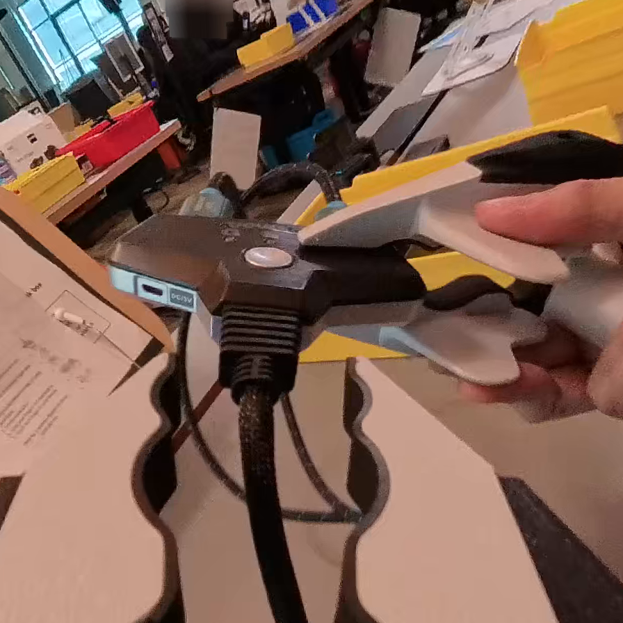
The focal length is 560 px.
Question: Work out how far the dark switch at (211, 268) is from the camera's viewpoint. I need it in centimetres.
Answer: About 17 cm.

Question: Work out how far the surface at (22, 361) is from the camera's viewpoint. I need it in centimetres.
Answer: About 41 cm.

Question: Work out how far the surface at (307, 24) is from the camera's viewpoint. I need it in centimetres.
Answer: About 380 cm.

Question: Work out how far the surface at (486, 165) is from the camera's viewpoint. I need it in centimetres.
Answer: About 21 cm.

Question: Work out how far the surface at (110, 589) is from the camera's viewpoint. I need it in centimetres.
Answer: About 7 cm.

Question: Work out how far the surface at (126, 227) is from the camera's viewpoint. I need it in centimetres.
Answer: About 458 cm.

